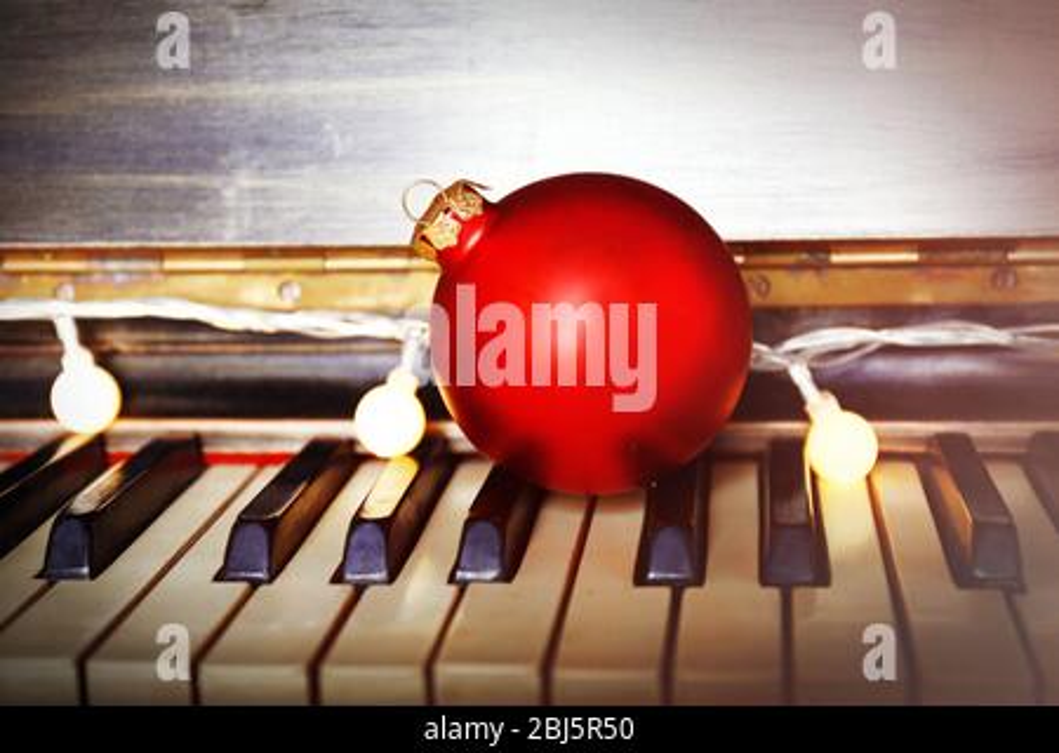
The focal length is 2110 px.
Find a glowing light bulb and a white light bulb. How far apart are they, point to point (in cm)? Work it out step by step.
Glowing light bulb: at (838, 443), depth ≈ 47.7 cm
White light bulb: at (391, 415), depth ≈ 49.1 cm
Offset across the image ≈ 10.2 cm
Depth offset = 49.1 − 47.7 = 1.4 cm
Straight-line distance = √(offset across the image² + depth offset²) = √(10.2² + 1.4²) = 10.3 cm
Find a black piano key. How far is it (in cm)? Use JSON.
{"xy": [118, 507], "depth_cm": 48.7}
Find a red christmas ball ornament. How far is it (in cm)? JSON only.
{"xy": [584, 328], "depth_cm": 44.0}
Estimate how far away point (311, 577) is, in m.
0.463
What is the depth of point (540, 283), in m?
0.442
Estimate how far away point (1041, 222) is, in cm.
49.8
